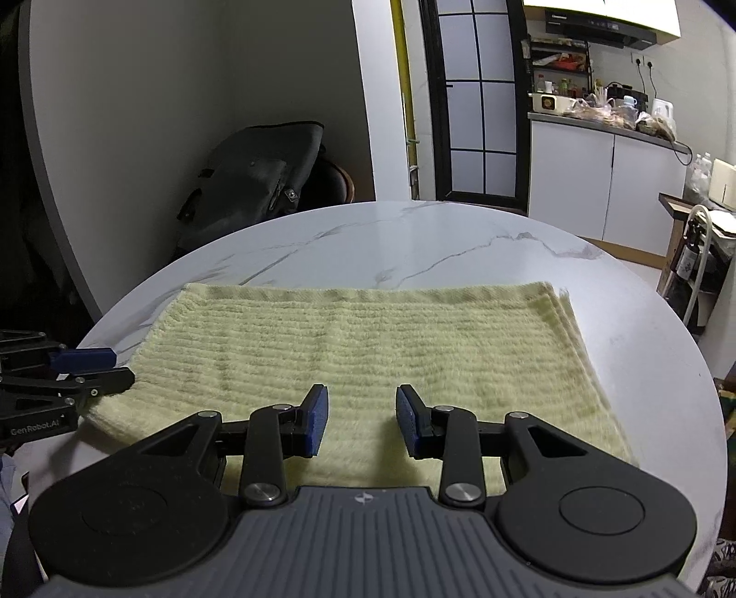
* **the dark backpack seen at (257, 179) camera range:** 713 millimetres.
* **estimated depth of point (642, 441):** 131 millimetres.
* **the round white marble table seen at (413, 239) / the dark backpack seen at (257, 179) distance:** 518 millimetres.
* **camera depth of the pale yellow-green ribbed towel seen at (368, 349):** 214 millimetres.
